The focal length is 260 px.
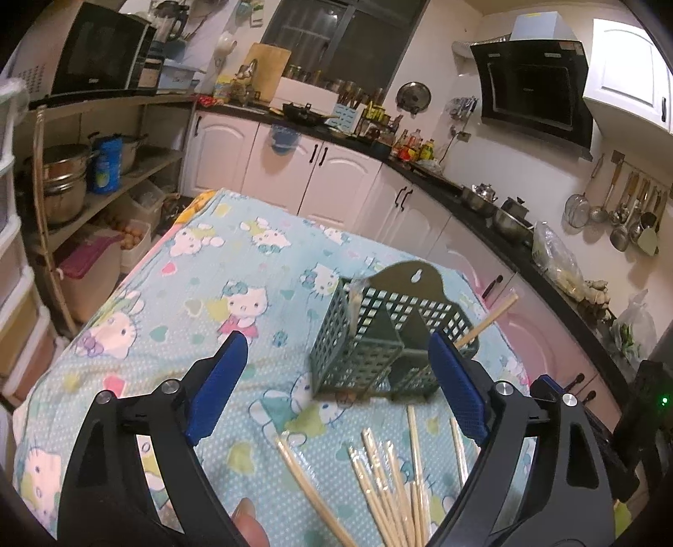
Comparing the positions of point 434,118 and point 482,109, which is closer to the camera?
point 482,109

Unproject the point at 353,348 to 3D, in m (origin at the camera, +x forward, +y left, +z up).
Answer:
(0.231, -0.016, -0.073)

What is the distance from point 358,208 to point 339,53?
4.511ft

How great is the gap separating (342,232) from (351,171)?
1057mm

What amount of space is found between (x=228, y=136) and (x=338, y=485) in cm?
163.0

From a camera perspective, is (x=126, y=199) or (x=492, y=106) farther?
(x=492, y=106)

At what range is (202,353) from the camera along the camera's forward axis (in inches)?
10.01

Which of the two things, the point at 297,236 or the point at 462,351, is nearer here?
the point at 462,351

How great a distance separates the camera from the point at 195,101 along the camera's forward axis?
1.09 metres

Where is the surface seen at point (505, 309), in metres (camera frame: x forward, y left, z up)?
(0.255, -0.198, -0.047)

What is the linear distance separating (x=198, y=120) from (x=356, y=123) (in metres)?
1.22

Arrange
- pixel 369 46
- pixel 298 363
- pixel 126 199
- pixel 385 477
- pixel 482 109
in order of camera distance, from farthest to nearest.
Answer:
1. pixel 369 46
2. pixel 482 109
3. pixel 126 199
4. pixel 298 363
5. pixel 385 477

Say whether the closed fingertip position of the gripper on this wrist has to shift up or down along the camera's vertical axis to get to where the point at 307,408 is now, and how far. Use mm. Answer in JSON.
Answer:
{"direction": "down", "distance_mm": 116}

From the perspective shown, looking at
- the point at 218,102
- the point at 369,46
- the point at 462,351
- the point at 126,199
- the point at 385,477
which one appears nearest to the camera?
the point at 385,477

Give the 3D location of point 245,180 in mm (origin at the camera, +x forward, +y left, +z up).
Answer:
(1497, 569, 554)

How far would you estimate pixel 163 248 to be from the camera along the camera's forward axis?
14.29 inches

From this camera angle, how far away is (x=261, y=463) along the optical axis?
0.18 metres

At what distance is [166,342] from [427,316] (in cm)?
32.4

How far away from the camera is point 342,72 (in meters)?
1.69

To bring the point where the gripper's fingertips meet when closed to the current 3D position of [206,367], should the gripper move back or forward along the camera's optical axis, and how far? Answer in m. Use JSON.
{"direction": "back", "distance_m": 0.050}

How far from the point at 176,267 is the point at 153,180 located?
1296 mm

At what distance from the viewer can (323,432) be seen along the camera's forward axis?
23.4 cm

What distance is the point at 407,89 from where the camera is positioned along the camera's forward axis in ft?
5.60

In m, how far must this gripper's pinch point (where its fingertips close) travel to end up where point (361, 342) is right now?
0.10

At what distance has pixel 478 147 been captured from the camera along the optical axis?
1.46m

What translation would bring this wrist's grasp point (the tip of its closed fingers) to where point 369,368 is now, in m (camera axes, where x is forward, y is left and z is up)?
(0.124, -0.035, -0.069)

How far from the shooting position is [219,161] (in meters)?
1.39
